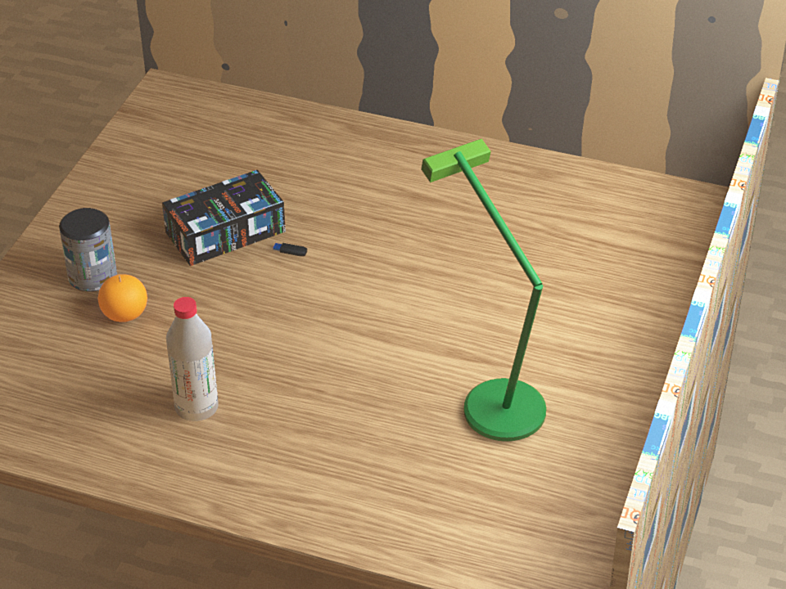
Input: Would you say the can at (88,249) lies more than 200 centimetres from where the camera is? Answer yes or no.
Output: Yes
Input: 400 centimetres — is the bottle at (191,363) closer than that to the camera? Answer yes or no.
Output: Yes
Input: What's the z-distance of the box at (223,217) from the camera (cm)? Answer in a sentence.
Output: Along the camera's viewing axis, the box at (223,217) is 268 centimetres out.
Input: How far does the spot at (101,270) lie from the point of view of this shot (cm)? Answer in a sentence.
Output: From the look of it, the spot at (101,270) is 262 centimetres from the camera.
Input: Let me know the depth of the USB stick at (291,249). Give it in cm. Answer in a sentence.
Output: The image puts the USB stick at (291,249) at a depth of 270 centimetres.
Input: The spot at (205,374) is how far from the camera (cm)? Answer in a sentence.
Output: Relative to the camera, the spot at (205,374) sits at a depth of 240 centimetres.
